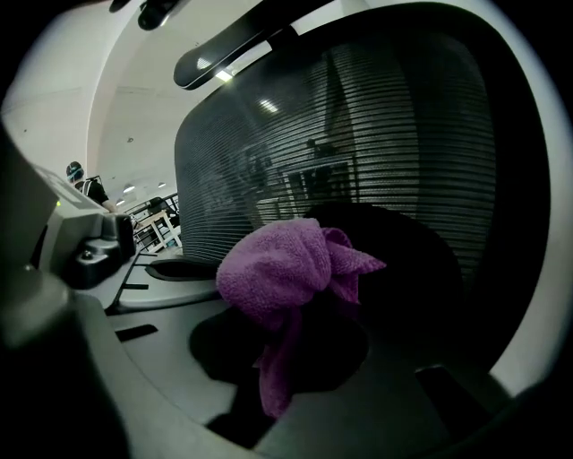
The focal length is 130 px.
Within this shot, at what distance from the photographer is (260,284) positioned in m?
0.065

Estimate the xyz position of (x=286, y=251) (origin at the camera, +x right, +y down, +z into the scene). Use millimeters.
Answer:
(1, 14, 72)

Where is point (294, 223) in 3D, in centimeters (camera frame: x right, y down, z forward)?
(0.6, -0.2, 8.3)

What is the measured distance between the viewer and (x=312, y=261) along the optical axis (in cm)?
7.1

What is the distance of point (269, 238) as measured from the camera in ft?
0.251

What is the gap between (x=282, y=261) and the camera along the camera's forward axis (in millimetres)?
68

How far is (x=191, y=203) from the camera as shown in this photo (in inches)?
8.34

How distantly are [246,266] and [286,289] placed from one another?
0.94 inches

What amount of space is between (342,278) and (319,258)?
0.024 m

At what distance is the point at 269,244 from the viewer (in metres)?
0.075

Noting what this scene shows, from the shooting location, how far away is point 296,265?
0.068 meters

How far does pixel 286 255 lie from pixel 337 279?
1.48 inches

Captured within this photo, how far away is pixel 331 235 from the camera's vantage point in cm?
8.4

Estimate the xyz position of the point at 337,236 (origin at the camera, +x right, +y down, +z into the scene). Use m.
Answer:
(0.035, 0.007, 0.086)

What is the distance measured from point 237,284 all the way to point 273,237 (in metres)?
0.032

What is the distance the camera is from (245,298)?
6.0 centimetres
